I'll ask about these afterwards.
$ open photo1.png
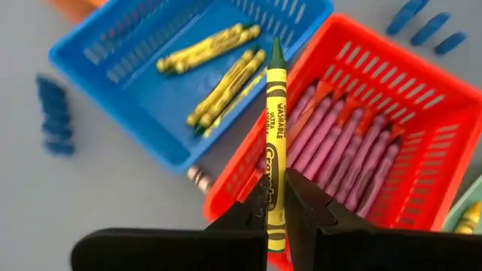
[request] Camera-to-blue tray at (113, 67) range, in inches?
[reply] 7.2 inches.
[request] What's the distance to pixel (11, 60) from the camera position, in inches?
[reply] 8.0 inches.
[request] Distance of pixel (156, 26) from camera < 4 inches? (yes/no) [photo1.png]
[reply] No.
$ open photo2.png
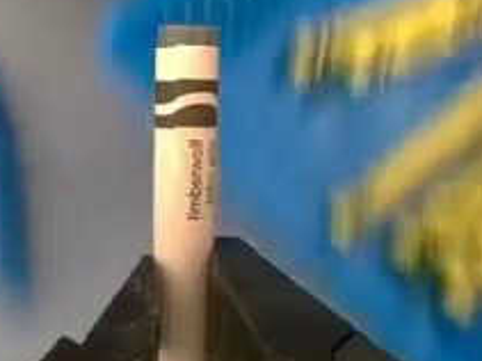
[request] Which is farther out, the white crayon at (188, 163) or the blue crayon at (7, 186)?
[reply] The blue crayon.
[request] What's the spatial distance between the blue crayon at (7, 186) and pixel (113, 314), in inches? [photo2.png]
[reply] 4.7 inches.
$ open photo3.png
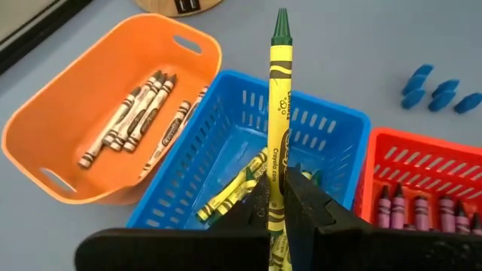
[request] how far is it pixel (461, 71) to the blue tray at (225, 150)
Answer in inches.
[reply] 9.7 inches.
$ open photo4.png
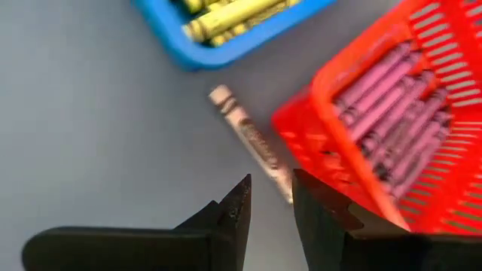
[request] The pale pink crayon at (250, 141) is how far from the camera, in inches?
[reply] 4.6 inches.
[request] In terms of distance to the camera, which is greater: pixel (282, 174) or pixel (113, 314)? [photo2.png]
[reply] Pixel (282, 174).
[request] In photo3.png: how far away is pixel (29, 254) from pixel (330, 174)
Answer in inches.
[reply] 9.4 inches.
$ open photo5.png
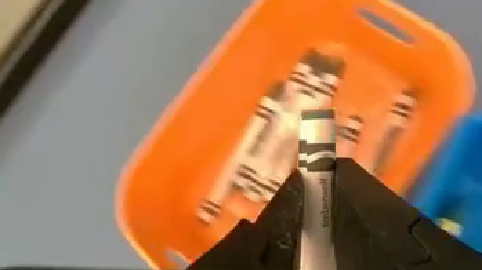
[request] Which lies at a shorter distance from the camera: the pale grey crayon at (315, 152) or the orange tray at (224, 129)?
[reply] The pale grey crayon.
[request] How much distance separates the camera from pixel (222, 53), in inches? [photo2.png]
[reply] 8.2 inches.
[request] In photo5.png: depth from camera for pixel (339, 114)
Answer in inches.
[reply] 9.6 inches.
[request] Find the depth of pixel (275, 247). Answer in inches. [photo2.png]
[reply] 7.9 inches.
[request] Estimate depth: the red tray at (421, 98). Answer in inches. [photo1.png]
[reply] 6.9 inches.
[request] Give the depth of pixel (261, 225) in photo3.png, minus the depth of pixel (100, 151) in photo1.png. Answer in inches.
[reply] -5.0 inches.
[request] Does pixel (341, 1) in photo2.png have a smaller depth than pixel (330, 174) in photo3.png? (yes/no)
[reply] No.
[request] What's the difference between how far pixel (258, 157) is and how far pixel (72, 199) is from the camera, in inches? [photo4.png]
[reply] 1.2 inches.
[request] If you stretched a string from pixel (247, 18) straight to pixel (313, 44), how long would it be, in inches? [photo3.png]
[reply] 3.4 inches.
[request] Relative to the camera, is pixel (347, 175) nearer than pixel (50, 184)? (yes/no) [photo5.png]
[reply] Yes.
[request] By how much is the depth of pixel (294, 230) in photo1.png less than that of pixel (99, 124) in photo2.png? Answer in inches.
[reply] 5.1 inches.
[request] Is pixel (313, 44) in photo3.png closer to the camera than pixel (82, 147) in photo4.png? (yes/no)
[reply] No.
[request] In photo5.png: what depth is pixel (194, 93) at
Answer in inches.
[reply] 8.4 inches.
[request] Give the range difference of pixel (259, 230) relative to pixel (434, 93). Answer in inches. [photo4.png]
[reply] -1.6 inches.
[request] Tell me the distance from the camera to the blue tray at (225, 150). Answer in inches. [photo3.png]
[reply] 8.4 inches.
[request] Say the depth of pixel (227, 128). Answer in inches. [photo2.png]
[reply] 8.1 inches.
